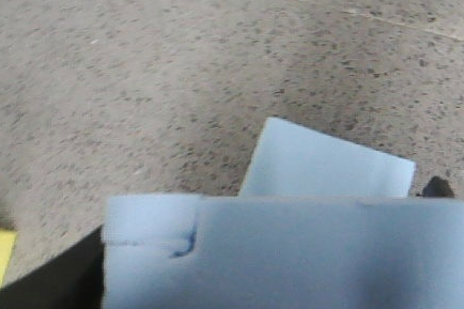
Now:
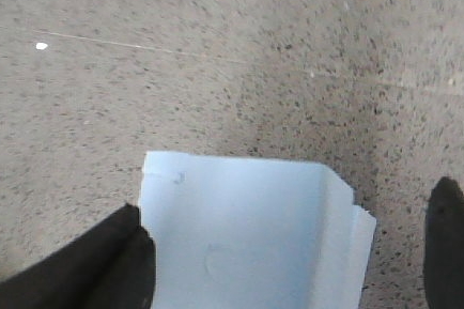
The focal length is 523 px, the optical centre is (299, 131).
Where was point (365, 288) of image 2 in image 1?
hidden
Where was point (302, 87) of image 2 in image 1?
[341, 28]
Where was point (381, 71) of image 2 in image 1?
[432, 19]
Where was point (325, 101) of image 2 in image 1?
[366, 46]
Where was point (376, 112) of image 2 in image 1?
[422, 64]
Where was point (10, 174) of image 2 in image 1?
[2, 89]
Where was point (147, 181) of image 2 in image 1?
moved
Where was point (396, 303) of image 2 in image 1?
hidden
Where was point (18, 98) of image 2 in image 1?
[19, 7]
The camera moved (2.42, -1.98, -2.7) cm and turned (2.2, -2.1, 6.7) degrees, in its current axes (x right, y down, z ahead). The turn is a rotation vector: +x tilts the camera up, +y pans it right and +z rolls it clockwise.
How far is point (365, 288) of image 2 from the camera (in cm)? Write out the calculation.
Same point in image 1: hidden, so can't triangulate
Depth by eye ~ 25.9 cm
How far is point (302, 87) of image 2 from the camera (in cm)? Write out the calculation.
Same point in image 1: (341, 28)
Lens distortion: small
Without the rotation = (341, 28) rotated by (-2.2, 2.1, -6.7) degrees = (349, 43)
Shift in x = 349 - 302 = 47 px
Pixels from centre = 349 - 299 = 50 px
Depth = (focal length * move right - pixels from centre * move ahead) / shift = (523 * 2.42 - 50 * (-2.7)) / 47 = (1265.66 - (-135)) / 47 = 1400.66 / 47 = 29.8 cm
